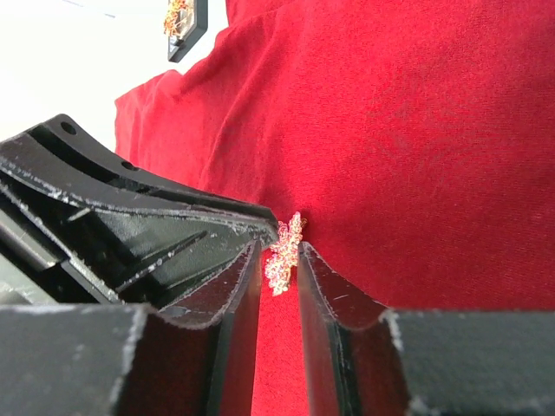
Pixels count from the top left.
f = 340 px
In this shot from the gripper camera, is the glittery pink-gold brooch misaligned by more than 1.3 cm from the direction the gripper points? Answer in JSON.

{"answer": true}

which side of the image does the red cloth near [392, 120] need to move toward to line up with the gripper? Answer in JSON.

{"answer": "left"}

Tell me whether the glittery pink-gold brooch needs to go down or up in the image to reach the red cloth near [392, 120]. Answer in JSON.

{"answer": "up"}

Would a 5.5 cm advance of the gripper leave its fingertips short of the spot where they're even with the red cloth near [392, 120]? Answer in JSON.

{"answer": false}

